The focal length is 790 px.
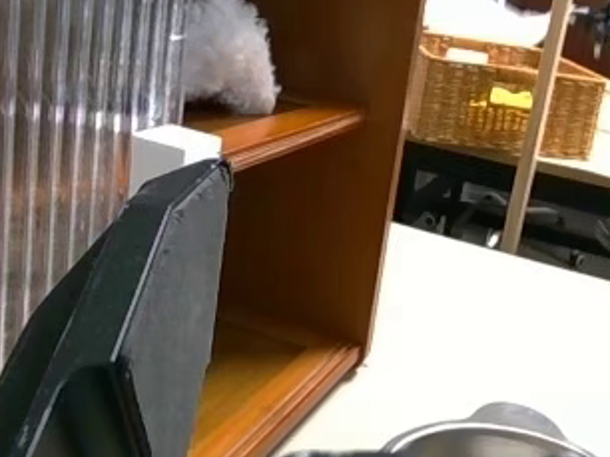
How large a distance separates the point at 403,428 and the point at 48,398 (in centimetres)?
44.6

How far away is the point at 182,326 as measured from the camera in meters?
0.093

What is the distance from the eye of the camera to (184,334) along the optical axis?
9.4 cm

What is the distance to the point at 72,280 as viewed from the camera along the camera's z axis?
0.083 metres

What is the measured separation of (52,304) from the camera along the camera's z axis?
8.1 cm

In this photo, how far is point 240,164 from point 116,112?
128mm

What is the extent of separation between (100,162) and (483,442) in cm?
23.4

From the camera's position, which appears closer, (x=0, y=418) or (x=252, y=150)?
(x=0, y=418)

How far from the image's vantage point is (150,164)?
267 millimetres

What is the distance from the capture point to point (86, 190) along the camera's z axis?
255mm

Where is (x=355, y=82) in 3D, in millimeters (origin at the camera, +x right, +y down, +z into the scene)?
(34, -95, 510)

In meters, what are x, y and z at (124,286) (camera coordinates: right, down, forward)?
(-0.017, 0.005, 0.080)

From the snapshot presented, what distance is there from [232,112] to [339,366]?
0.185 metres

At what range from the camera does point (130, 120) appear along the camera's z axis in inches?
10.49

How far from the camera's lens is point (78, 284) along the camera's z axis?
0.269 feet

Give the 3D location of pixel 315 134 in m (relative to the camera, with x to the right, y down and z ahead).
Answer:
(0.007, -0.054, 0.456)

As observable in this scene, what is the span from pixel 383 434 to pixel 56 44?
1.093 ft

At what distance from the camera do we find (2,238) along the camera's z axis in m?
0.232

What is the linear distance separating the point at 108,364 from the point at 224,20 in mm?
371
